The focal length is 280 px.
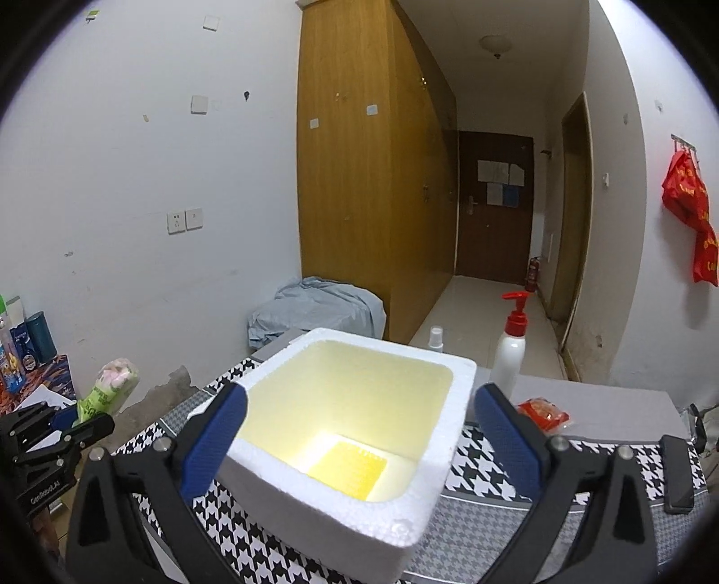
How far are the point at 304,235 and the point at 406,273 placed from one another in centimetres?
68.0

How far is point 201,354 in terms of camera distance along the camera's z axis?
1114 mm

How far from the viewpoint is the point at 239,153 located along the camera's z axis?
3.550 feet

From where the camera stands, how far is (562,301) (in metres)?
2.185

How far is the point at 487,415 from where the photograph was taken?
0.092 metres

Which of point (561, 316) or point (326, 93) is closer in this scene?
point (326, 93)

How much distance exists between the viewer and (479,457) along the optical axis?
0.969ft

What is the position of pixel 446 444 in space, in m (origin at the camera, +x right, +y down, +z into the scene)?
(0.052, 0.084, 0.146)

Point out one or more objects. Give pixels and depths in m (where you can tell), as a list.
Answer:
- yellow sponge [348, 467]: 0.271 m
- red-pump bottle [510, 351]: 0.293 m
- pack [110, 389]
- red packet [542, 413]: 0.320 m
- foam box [342, 508]: 0.108 m
- small bottle [435, 339]: 0.369 m

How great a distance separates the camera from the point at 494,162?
2.968 metres

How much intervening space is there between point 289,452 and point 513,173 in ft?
12.646

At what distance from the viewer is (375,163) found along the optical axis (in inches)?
49.66

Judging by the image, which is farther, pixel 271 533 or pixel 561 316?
pixel 561 316

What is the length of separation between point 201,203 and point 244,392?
118.0 centimetres

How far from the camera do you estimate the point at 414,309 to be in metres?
2.021

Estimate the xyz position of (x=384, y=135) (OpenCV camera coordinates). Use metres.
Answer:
(0.121, -0.850, 1.185)

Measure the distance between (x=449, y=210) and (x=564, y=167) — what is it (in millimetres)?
1426

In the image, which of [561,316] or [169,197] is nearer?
[169,197]
